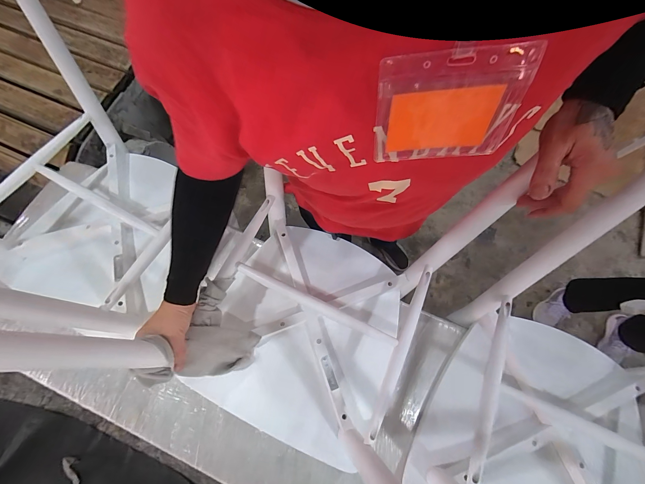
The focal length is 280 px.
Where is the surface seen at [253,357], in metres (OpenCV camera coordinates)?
(-0.150, 0.252, 0.603)

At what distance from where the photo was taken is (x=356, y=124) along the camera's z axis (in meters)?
0.22

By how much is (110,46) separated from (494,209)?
1.44 metres

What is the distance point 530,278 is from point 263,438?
2.079 feet

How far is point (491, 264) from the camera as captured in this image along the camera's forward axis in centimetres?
146.5

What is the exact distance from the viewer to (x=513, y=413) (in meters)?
0.57

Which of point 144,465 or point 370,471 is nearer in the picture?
point 370,471

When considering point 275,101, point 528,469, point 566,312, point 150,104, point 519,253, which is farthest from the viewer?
point 519,253

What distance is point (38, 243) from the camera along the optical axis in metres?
0.68

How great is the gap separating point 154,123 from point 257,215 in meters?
0.93

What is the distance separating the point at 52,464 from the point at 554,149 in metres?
1.95

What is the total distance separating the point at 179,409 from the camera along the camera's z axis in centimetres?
61.7

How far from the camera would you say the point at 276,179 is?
0.59 metres

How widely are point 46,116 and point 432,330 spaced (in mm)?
1436

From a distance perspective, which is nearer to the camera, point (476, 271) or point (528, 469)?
point (528, 469)

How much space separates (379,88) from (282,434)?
0.61 m

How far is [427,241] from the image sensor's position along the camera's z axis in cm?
147.6

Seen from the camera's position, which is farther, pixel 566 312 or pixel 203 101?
pixel 566 312

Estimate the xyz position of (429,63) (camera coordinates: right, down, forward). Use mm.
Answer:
(71, -118, 183)

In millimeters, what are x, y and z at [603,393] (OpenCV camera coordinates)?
(596, 321, 588)

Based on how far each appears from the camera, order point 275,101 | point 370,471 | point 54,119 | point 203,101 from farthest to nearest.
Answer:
point 54,119
point 370,471
point 203,101
point 275,101

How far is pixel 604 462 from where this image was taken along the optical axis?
21.20 inches

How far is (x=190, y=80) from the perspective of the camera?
0.778ft
